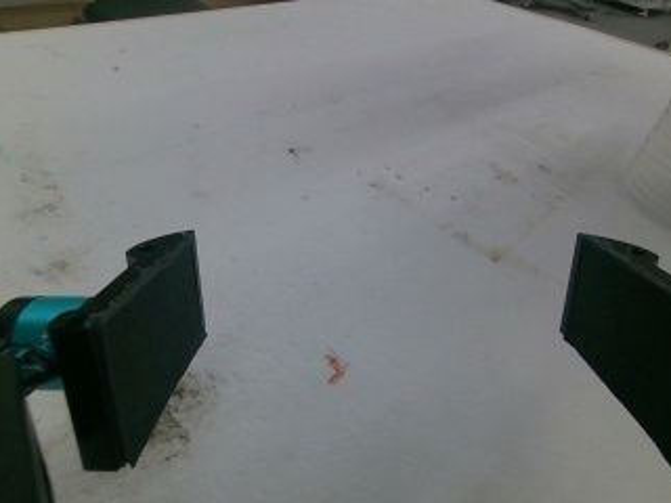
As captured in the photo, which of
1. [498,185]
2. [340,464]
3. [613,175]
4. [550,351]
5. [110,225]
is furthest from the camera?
[613,175]

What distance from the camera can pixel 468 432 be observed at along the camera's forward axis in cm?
13.5

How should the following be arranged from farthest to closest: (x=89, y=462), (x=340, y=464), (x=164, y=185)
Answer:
1. (x=164, y=185)
2. (x=340, y=464)
3. (x=89, y=462)

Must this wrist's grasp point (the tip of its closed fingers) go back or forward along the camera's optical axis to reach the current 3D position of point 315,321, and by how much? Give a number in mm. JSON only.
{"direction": "forward", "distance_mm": 47}

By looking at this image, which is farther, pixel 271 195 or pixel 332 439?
pixel 271 195

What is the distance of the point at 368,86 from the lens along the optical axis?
0.330m

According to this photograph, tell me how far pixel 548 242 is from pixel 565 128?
0.466 ft

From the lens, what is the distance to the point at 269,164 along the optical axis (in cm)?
23.5

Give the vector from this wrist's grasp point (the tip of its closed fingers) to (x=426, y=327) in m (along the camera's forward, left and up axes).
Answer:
(0.051, -0.022, -0.020)

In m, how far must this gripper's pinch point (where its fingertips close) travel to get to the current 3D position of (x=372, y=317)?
0.054

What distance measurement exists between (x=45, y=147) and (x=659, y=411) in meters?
0.260

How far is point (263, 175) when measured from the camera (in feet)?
0.748

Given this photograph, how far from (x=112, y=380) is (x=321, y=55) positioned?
13.84 inches

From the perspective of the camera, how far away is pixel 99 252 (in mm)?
175

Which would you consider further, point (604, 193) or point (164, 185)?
point (604, 193)

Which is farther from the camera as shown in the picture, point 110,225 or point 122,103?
point 122,103

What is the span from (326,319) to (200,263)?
0.055 meters

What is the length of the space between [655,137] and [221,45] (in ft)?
1.013

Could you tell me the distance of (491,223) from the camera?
217 mm

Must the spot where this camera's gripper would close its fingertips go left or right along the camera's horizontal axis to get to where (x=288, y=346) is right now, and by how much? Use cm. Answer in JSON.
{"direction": "left", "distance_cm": 2.7}

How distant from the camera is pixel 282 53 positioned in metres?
0.363

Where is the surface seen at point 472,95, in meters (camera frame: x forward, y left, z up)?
(0.340, -0.103, 0.118)

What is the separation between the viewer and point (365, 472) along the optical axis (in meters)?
0.123

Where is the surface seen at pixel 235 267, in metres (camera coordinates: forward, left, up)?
(0.177, 0.038, -0.006)

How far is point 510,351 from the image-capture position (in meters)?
0.160

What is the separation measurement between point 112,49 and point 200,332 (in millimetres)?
312

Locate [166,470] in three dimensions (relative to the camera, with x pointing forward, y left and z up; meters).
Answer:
(0.118, 0.044, -0.057)
